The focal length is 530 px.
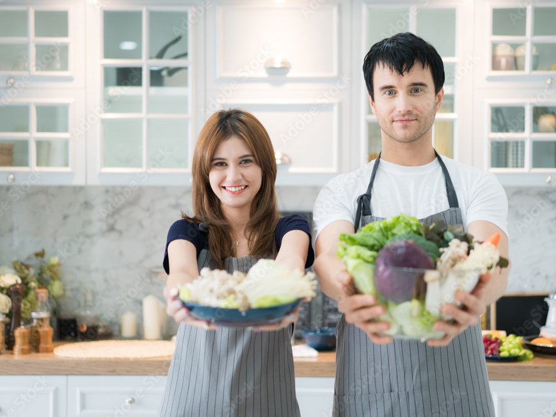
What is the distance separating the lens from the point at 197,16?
7.64 ft

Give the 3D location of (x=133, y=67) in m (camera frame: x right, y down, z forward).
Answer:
(-0.65, -0.64, 2.36)

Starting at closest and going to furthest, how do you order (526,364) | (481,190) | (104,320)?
(481,190) → (526,364) → (104,320)

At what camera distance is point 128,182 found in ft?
7.66

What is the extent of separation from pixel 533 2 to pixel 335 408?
1.95 m

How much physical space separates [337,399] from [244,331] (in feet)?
0.97

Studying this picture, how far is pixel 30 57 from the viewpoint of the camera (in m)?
2.35

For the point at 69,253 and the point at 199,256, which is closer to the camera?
the point at 199,256

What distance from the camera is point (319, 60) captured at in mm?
2305

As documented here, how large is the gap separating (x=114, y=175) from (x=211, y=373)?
4.25 ft

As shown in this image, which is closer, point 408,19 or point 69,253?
point 408,19

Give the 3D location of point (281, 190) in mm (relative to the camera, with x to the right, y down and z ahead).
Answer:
(19, -92, 2688)

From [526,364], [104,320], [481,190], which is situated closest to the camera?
[481,190]

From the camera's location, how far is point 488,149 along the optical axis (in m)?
2.30

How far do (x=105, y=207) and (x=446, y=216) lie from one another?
76.1 inches

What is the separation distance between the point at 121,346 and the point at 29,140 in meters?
1.02

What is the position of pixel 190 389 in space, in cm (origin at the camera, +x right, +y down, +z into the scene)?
(-22, 46, 133)

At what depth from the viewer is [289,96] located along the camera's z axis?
231 centimetres

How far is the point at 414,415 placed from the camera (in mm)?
1268

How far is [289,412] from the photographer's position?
4.45 ft

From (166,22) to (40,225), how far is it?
1239 millimetres

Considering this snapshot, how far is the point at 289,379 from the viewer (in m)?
1.38

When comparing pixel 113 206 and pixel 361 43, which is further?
pixel 113 206
